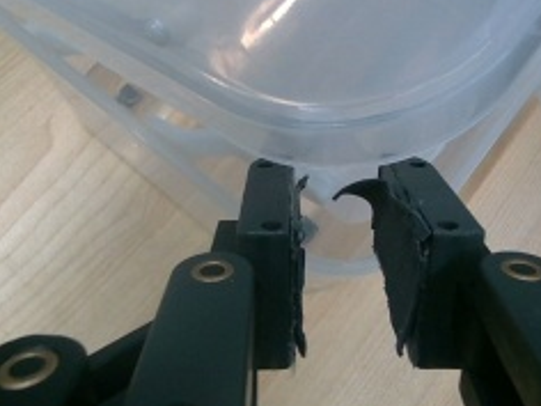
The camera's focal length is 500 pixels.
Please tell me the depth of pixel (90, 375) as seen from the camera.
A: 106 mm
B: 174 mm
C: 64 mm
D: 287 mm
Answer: C
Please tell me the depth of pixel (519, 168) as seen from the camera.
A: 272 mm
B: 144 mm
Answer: A
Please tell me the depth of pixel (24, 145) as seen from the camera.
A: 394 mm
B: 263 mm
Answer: B
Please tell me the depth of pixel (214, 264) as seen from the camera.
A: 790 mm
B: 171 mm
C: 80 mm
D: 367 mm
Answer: C
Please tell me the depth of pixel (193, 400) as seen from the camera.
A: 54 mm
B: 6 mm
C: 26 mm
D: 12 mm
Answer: A
